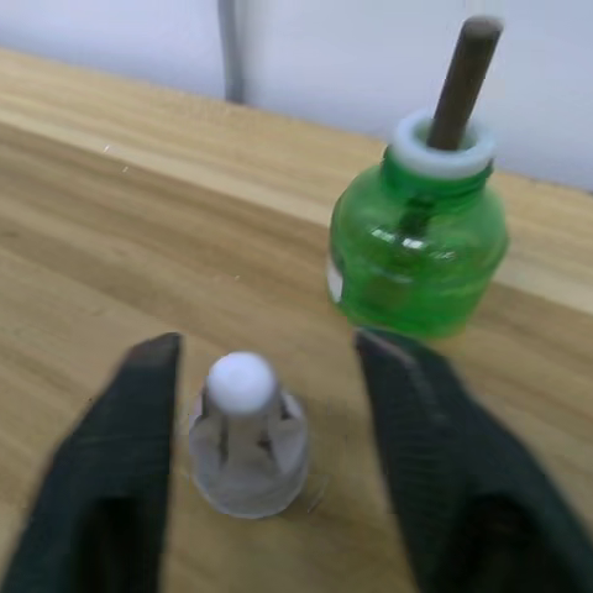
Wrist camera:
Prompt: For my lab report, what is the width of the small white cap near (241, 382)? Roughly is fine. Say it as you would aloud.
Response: thirteen millimetres

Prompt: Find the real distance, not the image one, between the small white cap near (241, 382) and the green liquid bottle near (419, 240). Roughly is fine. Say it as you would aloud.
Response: fifty-seven millimetres

